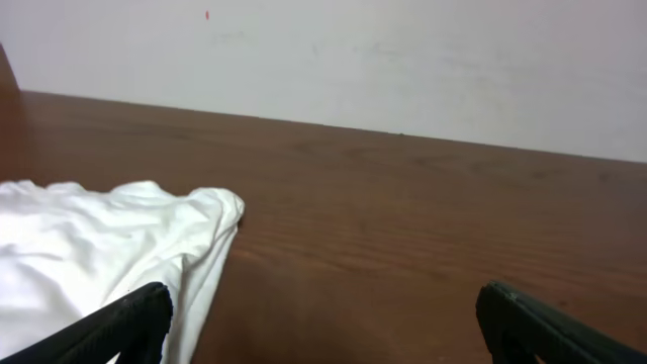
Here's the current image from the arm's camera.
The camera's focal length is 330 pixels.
State the distance between the gripper fingertips and the wrinkled cloth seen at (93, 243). No need to be exact. -> 10 in
